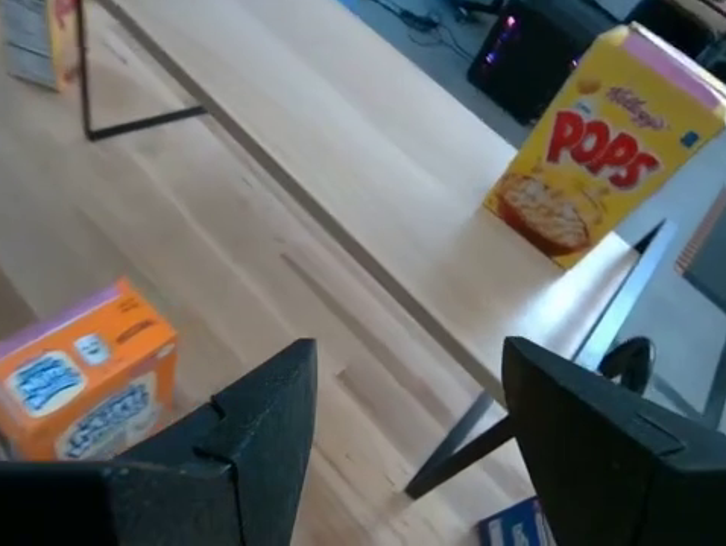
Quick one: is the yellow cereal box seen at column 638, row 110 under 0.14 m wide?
yes
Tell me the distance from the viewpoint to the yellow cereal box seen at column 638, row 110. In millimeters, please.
250 mm
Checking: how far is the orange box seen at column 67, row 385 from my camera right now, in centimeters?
19.2 cm
